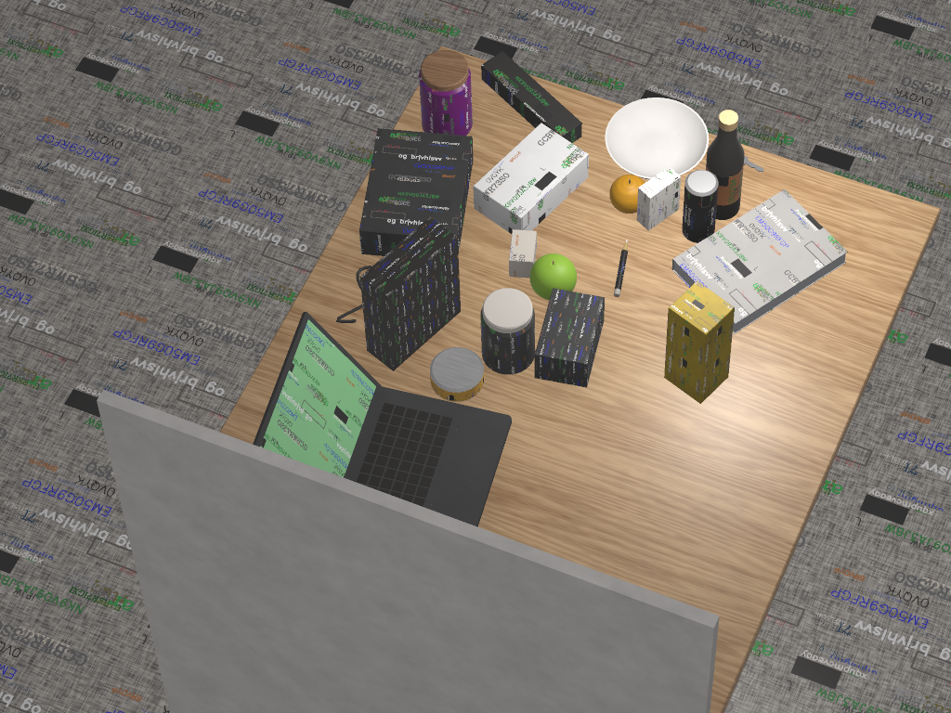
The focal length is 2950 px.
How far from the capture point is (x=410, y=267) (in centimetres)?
451.3

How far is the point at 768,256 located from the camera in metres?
4.723

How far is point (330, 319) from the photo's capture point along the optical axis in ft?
15.451

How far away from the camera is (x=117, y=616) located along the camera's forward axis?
5302 millimetres

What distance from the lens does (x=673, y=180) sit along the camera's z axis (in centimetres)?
473.8

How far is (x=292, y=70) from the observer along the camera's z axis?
19.690 ft

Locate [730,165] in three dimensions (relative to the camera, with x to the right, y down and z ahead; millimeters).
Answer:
(406, -304, 4686)

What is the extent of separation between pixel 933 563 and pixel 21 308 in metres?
1.803

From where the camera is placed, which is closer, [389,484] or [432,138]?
[389,484]

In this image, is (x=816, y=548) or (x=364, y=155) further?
(x=364, y=155)

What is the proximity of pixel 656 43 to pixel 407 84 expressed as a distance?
0.517m

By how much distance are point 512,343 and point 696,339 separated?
0.965ft

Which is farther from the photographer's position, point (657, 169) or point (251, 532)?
point (657, 169)

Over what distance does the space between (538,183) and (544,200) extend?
0.097ft

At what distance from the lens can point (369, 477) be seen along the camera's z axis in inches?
178.31

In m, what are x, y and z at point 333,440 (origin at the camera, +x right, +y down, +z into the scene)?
(-0.217, 0.129, 4.514)

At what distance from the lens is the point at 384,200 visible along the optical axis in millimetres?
4758

